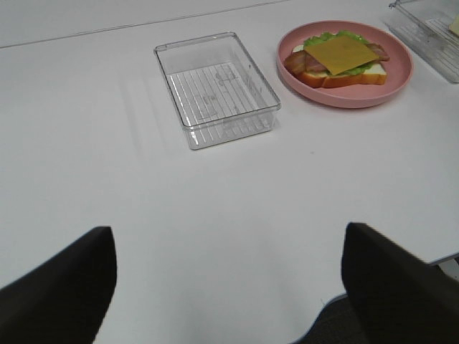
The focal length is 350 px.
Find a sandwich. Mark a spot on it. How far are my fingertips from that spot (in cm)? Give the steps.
Where the fingertips would meet: pixel (228, 249), depth ≈ 12.1 cm
Sandwich: pixel (330, 60), depth ≈ 54.7 cm
Ahead = object depth − fingertip depth = 54.7 − 12.1 = 42.6 cm
Right of the fingertips ≈ 15.8 cm
Down from the fingertips ≈ -17.9 cm
Total distance = √(ahead² + right² + down²) = √(42.6² + 15.8² + (-17.9)²) = 48.8 cm
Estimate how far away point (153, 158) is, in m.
0.46
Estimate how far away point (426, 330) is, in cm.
7.6
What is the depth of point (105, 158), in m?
0.46
